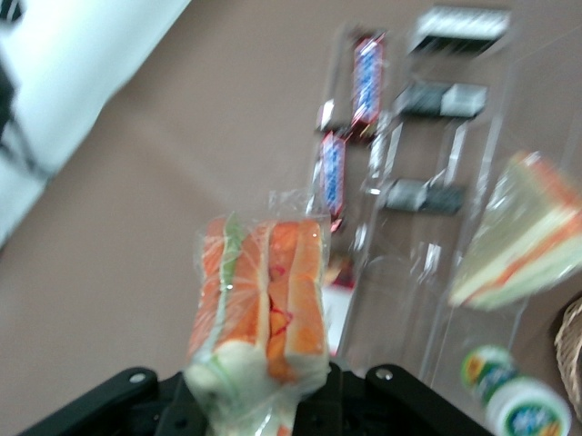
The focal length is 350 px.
Prompt: Quick one: depth of the sandwich near (259, 309)?
Response: 0.103 m.

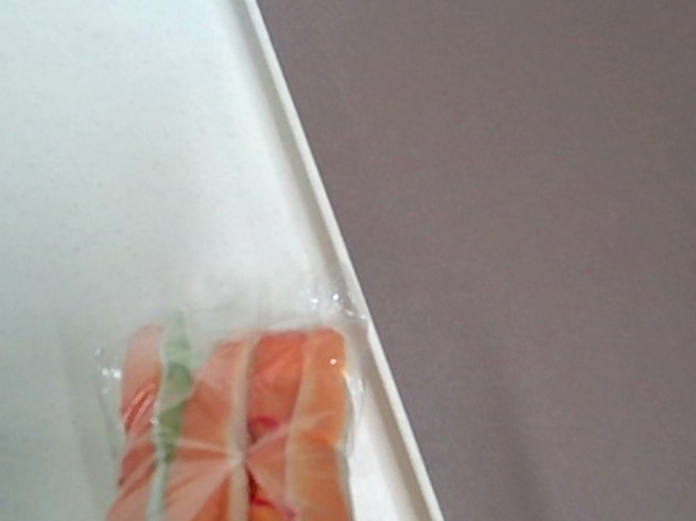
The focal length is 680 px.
Prompt: Quick one: depth of the spot at (464, 37)?
Response: 0.244 m.

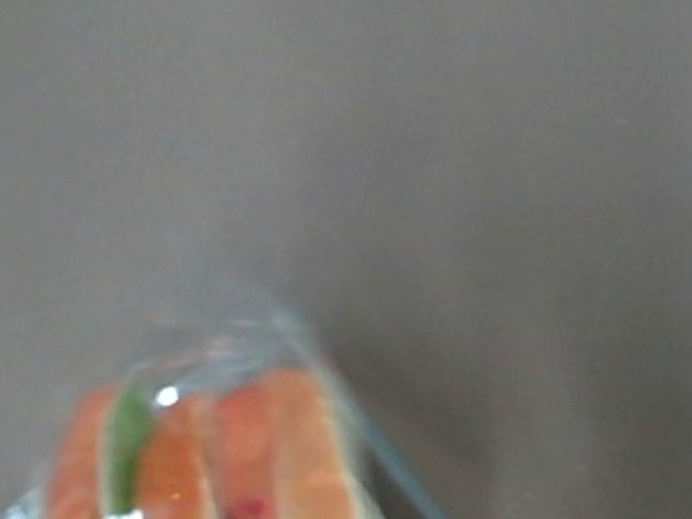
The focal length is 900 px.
Prompt: Quick one: depth of the spot at (554, 244)?
Response: 0.348 m.

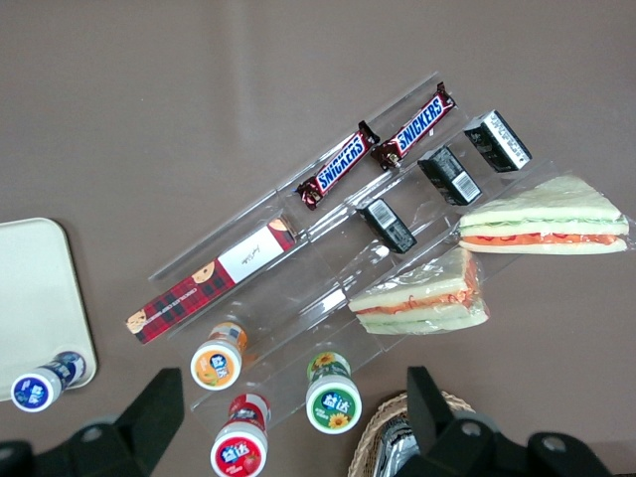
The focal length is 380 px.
Prompt: Quick one: depth of the cream tray near (35, 298)?
Response: 0.580 m.

